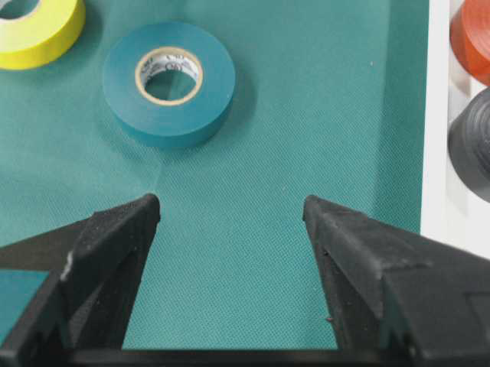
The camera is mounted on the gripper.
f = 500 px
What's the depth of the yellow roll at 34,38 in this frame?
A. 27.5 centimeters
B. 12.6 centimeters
A
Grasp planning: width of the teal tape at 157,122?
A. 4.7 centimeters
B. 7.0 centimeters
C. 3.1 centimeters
B
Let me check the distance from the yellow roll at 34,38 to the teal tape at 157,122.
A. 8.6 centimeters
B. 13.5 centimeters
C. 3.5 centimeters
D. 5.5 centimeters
A
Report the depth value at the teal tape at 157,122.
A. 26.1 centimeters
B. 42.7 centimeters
A
